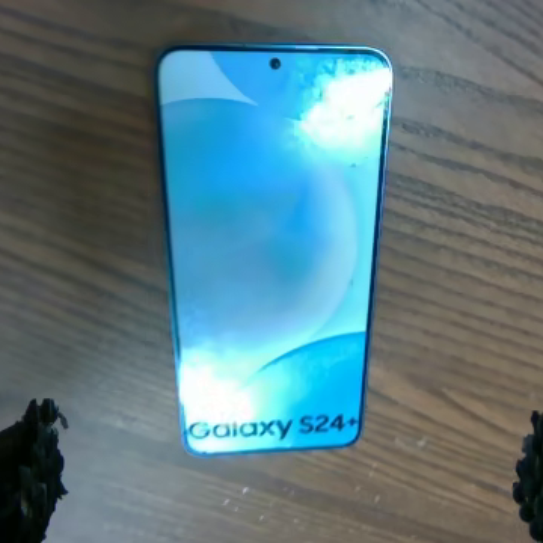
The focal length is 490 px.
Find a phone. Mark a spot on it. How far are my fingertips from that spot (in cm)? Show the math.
Where the fingertips would meet: at (292, 446), depth ≈ 9.5 cm
Phone: at (273, 110), depth ≈ 15.6 cm
Ahead = object depth − fingertip depth = 15.6 − 9.5 = 6.1 cm
Right of the fingertips ≈ -0.7 cm
Down from the fingertips ≈ -8.5 cm
Straight-line distance = √(ahead² + right² + down²) = √(6.1² + (-0.7)² + (-8.5)²) = 10.5 cm
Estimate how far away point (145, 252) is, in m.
0.178
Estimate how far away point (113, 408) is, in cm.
20.1
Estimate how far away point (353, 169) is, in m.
0.166
